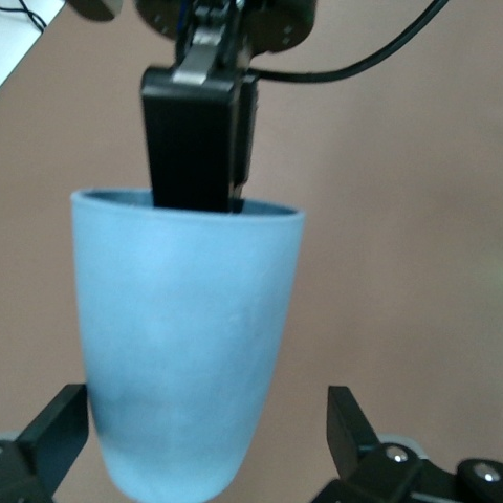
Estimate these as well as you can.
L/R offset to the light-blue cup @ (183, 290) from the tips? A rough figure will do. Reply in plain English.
4 millimeters to the left.
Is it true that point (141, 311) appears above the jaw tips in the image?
Yes.
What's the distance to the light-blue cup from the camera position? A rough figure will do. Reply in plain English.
Looks like 120 millimeters.
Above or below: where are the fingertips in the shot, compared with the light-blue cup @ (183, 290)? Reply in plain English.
The fingertips appear below the light-blue cup @ (183, 290) in the shot.
